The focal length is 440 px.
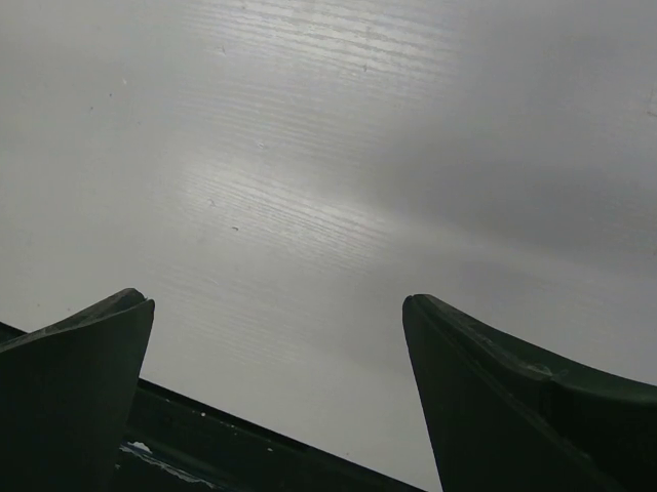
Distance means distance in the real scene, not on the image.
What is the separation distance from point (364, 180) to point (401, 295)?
2.95 inches

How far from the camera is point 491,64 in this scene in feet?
0.776

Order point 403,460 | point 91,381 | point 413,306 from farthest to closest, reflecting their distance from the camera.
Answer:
1. point 403,460
2. point 413,306
3. point 91,381

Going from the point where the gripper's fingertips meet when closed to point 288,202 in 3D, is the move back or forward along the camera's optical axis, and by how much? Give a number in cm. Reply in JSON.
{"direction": "forward", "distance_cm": 12.6}

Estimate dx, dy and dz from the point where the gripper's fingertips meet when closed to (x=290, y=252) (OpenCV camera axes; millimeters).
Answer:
(-7, -13, 136)

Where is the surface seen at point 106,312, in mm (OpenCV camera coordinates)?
(-58, 17, 110)

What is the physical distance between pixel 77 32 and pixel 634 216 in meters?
0.341

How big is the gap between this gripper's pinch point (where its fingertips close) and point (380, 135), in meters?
0.141

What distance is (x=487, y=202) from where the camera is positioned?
25.7cm

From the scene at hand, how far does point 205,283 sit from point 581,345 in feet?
0.772

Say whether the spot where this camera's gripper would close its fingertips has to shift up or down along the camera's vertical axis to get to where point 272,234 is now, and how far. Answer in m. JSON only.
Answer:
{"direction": "up", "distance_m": 0.025}

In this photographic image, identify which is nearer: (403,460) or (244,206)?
(244,206)

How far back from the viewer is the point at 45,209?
0.304 meters

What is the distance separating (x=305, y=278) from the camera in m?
0.287

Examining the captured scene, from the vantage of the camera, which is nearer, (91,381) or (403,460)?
(91,381)

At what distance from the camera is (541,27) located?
22.9 cm

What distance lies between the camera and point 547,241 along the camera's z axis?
0.847ft

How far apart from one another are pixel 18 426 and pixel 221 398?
0.272m

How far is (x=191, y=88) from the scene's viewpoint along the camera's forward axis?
26.3cm

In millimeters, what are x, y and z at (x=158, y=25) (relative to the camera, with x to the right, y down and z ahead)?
(-102, -133, 255)

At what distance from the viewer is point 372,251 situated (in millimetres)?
275

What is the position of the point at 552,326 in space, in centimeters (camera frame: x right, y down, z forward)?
(13.0, 4.7, 27.2)

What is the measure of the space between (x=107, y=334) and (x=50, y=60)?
0.832 feet

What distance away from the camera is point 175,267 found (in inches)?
11.84

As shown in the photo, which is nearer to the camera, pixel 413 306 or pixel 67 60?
pixel 413 306

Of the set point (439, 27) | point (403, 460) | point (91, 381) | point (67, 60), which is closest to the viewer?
point (91, 381)

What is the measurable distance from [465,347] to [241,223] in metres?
0.204
